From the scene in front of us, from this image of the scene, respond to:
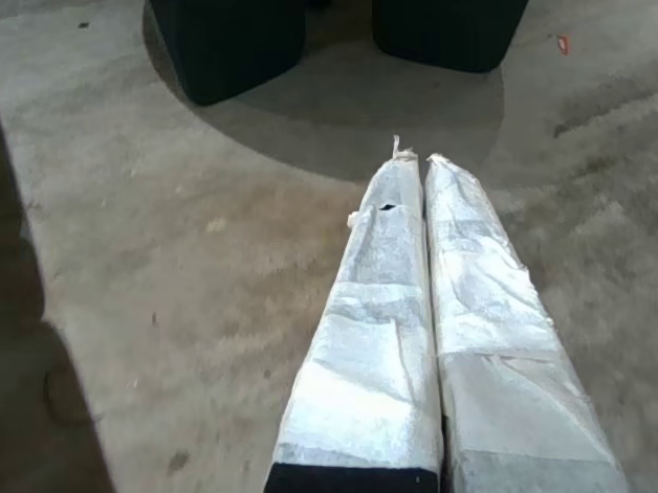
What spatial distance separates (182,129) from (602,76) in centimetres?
76.7

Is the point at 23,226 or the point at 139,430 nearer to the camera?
the point at 139,430

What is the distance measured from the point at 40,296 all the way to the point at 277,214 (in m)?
0.34

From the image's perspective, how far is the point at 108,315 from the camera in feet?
2.91

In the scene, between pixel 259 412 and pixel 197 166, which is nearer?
pixel 259 412

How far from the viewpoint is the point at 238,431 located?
0.79 metres

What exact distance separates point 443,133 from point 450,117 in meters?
0.05

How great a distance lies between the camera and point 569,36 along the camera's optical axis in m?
1.31

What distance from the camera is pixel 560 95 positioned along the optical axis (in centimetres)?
118.6

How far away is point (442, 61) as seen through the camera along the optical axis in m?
1.22

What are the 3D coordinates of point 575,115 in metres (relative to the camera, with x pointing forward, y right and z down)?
(1.152, 0.429, -0.228)

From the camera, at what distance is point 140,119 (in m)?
1.13

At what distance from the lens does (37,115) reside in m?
1.14

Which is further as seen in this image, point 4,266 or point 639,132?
point 639,132

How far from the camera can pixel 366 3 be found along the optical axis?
4.492ft

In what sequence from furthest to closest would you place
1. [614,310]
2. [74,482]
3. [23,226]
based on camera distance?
[23,226], [614,310], [74,482]

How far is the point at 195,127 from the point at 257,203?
0.21 meters

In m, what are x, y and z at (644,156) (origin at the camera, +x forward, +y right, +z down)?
(1.086, 0.520, -0.148)

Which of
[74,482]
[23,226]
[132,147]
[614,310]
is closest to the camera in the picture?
[74,482]

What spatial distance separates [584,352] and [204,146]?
64.8 cm

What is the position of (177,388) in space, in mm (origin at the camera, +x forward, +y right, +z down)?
(822, -180, 169)

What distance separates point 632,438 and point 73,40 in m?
1.15

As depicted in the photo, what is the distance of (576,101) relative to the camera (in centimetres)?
117.8
